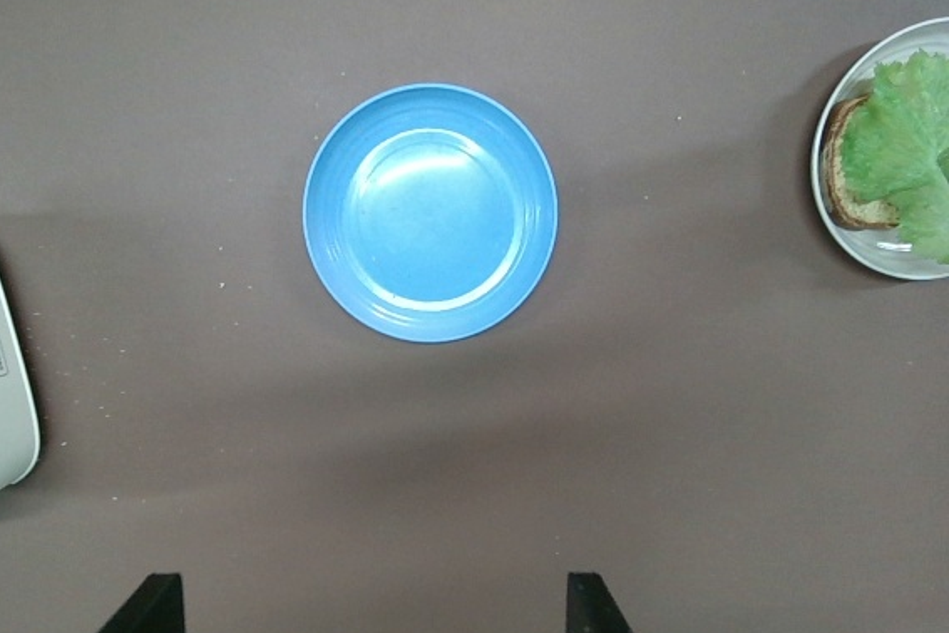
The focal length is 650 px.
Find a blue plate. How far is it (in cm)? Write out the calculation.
Location: (430, 215)
Edge pixels: (430, 84), (430, 340)
Size in pixels = 340 - 84 = 256 px
Physical size ≈ 19.8 cm
Depth = focal length · physical size / size in pixels = 650 · 19.8 / 256 = 50.3 cm
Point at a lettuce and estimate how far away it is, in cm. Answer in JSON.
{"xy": [894, 144], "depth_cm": 48.3}
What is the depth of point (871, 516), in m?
0.582
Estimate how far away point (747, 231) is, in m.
0.534
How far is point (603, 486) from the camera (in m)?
0.572
